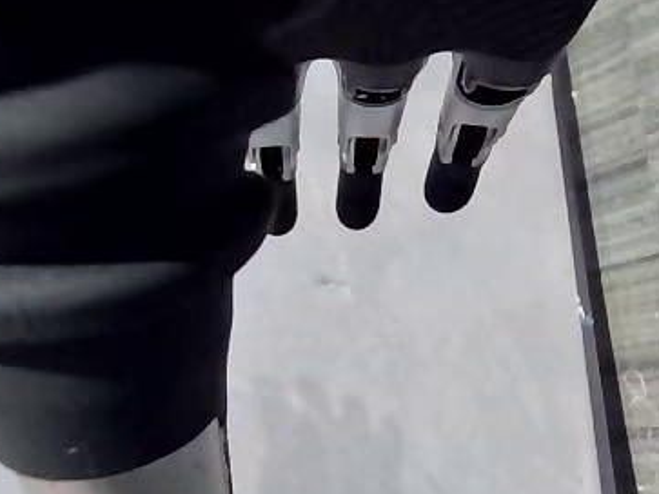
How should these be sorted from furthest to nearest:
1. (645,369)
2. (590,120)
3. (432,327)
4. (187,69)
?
(590,120)
(645,369)
(432,327)
(187,69)

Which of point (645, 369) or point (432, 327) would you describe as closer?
point (432, 327)

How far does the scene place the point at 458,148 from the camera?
0.16m

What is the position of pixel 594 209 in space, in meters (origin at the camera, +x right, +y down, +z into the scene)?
(0.321, -0.041, 0.715)

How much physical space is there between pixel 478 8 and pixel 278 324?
225 mm

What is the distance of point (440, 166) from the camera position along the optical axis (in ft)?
0.56

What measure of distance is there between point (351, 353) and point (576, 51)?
660mm

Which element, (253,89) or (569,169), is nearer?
(253,89)

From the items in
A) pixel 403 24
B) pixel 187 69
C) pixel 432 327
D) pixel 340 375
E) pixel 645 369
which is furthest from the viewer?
pixel 645 369

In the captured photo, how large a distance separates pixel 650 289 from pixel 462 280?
0.31m

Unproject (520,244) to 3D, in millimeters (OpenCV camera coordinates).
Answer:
(182, 0, 552)

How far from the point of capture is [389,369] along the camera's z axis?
34.7 cm

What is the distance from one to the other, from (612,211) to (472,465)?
433mm

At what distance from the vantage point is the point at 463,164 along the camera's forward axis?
0.17m

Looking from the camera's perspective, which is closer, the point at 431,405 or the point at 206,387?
the point at 206,387

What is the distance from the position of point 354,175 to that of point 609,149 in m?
0.66

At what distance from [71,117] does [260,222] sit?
0.077 feet

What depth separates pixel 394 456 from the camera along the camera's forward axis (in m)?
0.33

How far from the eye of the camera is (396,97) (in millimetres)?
146

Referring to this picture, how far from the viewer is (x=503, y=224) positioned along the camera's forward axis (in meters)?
0.54

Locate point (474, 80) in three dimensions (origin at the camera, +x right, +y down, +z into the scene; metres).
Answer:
(0.031, -0.035, 0.128)

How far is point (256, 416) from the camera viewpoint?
0.26 metres

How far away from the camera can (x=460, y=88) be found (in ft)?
0.45
